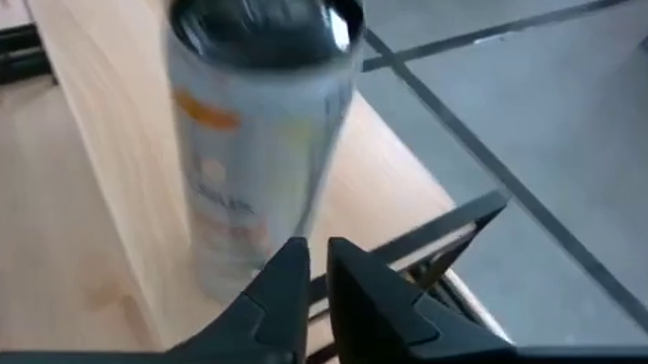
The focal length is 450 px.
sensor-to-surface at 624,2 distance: 2.7 m
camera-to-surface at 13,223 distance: 0.4 m
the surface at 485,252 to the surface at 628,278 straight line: 0.5 m
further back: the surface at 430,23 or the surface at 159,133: The surface at 430,23
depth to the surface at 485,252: 1.5 m
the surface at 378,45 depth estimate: 2.1 m
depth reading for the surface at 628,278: 1.6 m
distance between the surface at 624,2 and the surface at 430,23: 1.3 m
